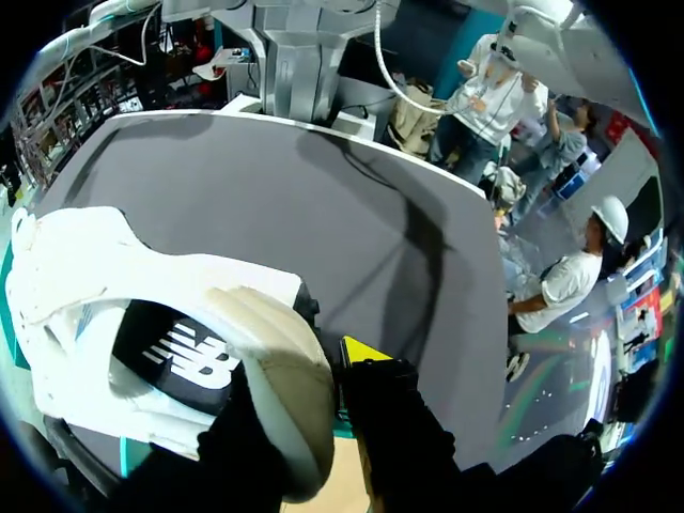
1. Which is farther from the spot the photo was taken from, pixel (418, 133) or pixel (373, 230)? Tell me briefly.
It would be pixel (418, 133).
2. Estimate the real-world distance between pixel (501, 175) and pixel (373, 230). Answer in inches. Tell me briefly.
Looks like 62 in.
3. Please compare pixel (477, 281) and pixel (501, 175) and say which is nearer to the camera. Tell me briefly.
Looks like pixel (477, 281).
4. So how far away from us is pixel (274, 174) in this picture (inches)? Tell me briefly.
Maybe 18 in.
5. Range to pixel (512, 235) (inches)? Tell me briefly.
The camera is 58 in from pixel (512, 235).
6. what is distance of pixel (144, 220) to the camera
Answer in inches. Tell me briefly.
The camera is 14 in from pixel (144, 220).
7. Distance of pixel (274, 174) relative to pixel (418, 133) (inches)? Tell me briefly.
About 53 in.
